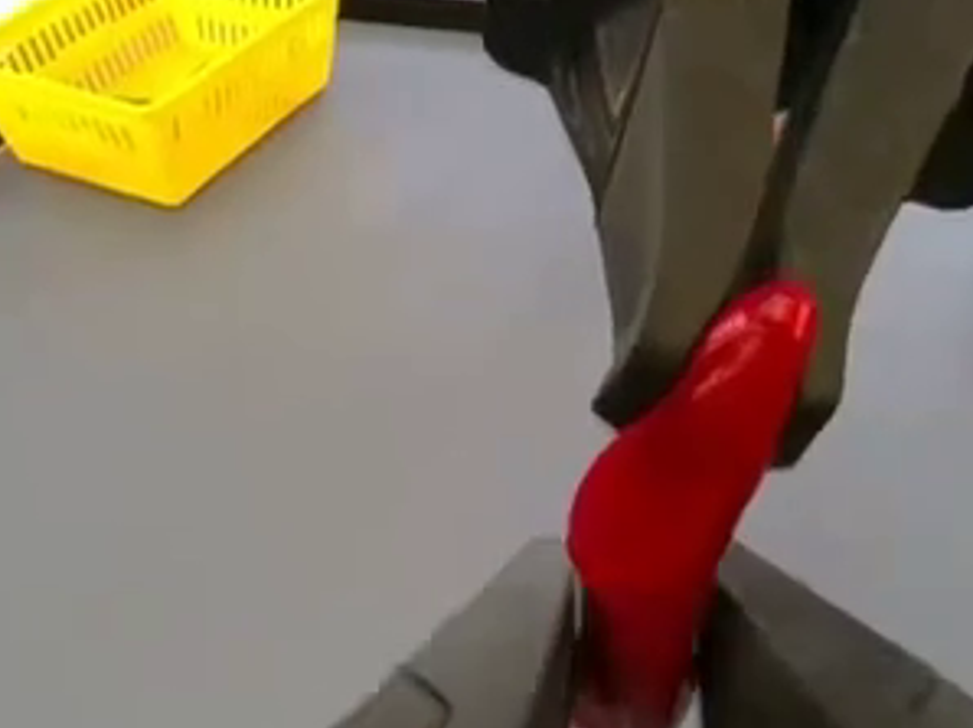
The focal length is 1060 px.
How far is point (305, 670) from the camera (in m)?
0.30
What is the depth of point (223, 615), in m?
0.31
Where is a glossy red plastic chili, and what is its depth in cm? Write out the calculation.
Location: (670, 488)
Endpoints: (585, 478), (733, 530)
Apparent span = sqrt((733 - 585)^2 + (530 - 478)^2) = 157 px
True span ≈ 1.3 cm
Depth = focal length * true span / apparent span = 1060 * 1.3 / 157 = 8.8 cm
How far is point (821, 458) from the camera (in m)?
0.36
